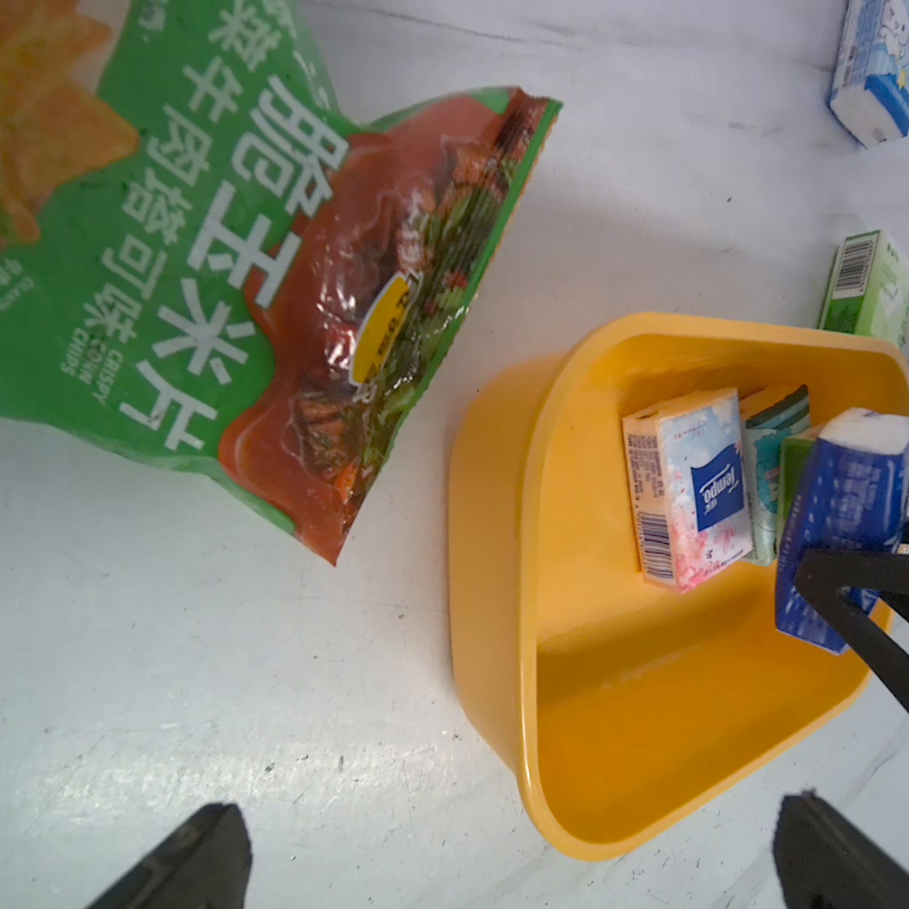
### Should the gripper go up or down in the frame to approach the green-and-orange snack bag at (99, 260)?
up

### So to get the green-and-orange snack bag at (99, 260) to the dark blue pocket tissue packet at (847, 494), are we moving it closer to the camera or farther from the camera?
farther

### Quick one: left or right to back the gripper off from the yellow storage box at (620, 703)?
left

### The green-and-orange snack bag at (99, 260) is the destination. Which way should the yellow storage box at (620, 703) be pushed: left or right?
left

### Assuming the green-and-orange snack bag at (99, 260) stays put, should the dark blue pocket tissue packet at (847, 494) be carried down or up in the picture to reach it?
up

### For the green-and-orange snack bag at (99, 260), the stationary target, which direction must the dark blue pocket tissue packet at (847, 494) be moved horizontally in the image?
left

### The green-and-orange snack bag at (99, 260) is the target. Does the yellow storage box at (620, 703) need to go farther from the camera or closer to it to reach it? Answer with one word.
closer

